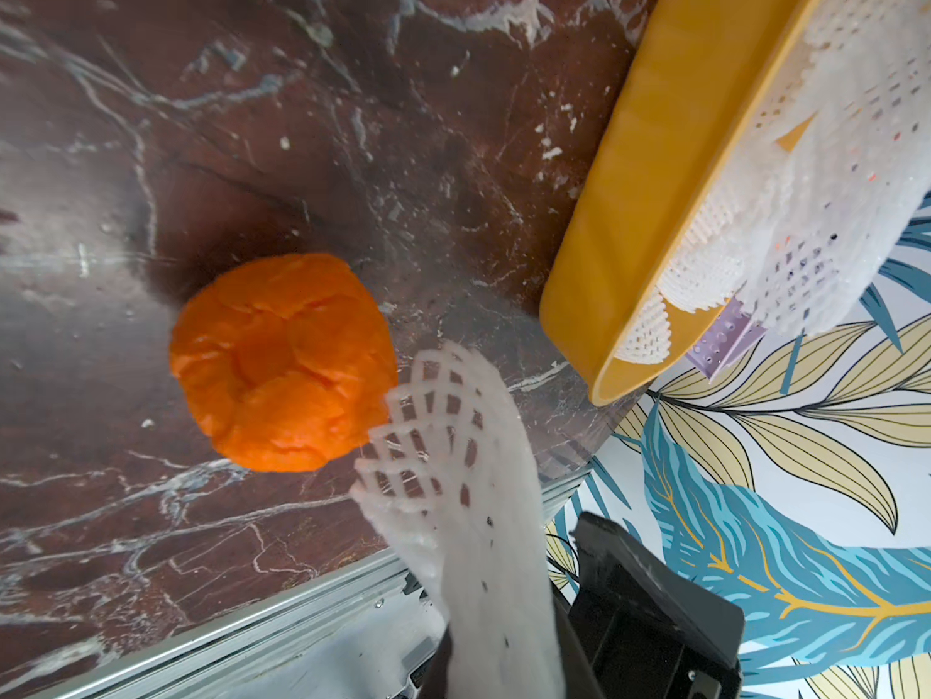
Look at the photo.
**The bare orange at pixel (283, 362): nearer than 3.7 centimetres to the end effector's fingertips? True or false?**
False

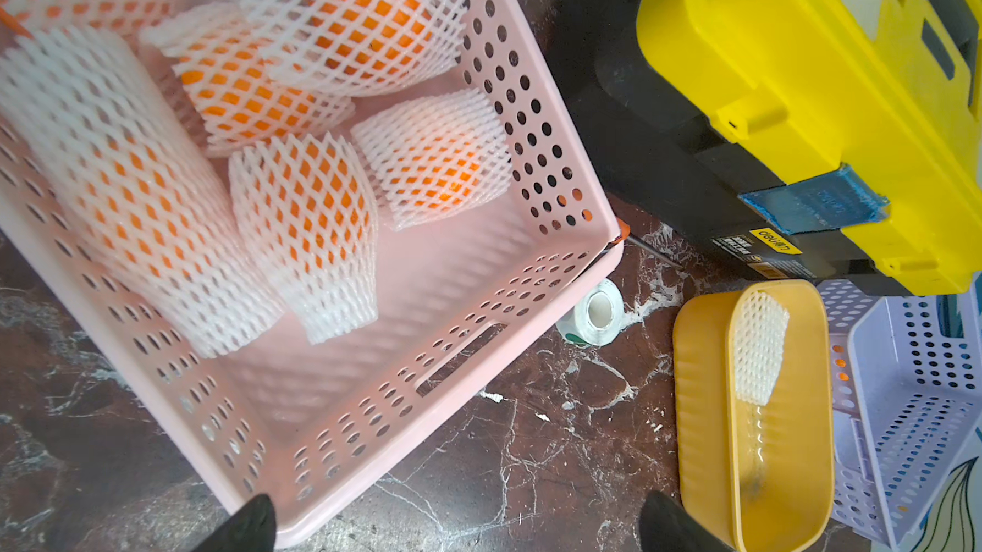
**The pale pink basket at pixel (535, 141): nearer than 32 centimetres to the end effector's fingertips? True or false?**
True

